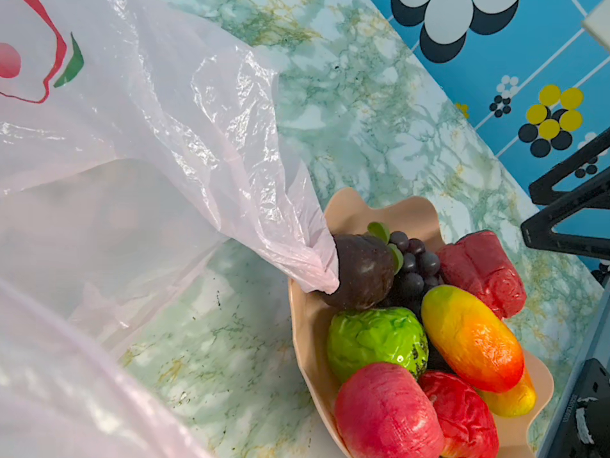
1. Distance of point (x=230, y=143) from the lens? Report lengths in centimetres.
21.0
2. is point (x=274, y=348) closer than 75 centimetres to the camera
Yep.
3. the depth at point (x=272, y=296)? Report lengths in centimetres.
35.3
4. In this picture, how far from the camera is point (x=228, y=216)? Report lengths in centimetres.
21.2
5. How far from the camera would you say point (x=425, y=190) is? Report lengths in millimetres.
554
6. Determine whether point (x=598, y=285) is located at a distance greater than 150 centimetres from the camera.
Nope.
